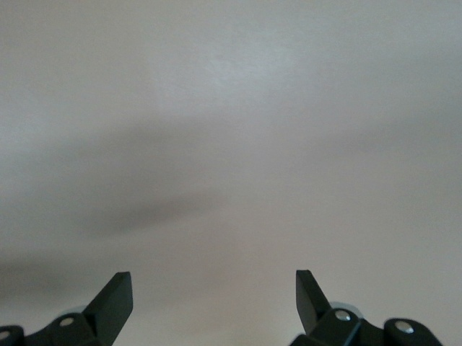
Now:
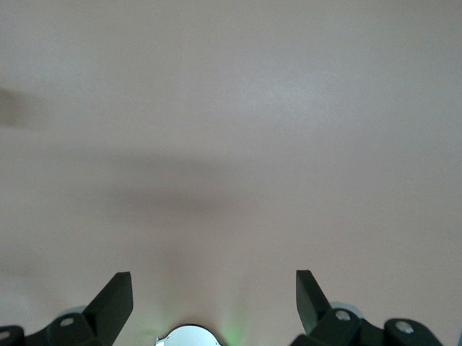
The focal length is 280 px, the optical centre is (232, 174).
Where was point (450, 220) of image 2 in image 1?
out of view
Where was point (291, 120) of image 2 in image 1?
[339, 132]
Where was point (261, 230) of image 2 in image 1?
[338, 281]
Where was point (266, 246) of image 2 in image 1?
[349, 296]
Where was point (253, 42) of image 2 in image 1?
[254, 42]
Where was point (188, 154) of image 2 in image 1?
[213, 228]
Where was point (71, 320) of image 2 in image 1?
on the gripper
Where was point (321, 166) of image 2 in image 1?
[393, 177]
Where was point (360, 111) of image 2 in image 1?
[426, 88]
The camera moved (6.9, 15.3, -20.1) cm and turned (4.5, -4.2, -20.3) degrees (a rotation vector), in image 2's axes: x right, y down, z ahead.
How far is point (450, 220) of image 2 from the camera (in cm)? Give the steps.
Same point in image 1: out of view, so can't triangulate
Estimated depth: about 64.4 cm
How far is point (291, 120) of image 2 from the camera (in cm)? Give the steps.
Same point in image 1: (339, 132)
Lens distortion: small
With the camera's turn undone = (339, 132) rotated by (-4.5, 4.2, 20.3) degrees = (367, 197)
Parallax in y = 197 - 120 = 77 px
Pixels from centre = 197 - 174 = 23 px
Depth = (focal length * move down - pixels from centre * move ahead) / parallax = (280 * 15.3 - 23 * (-20.1)) / 77 = (4284 - (-462.3)) / 77 = 4746.3 / 77 = 61.6 cm
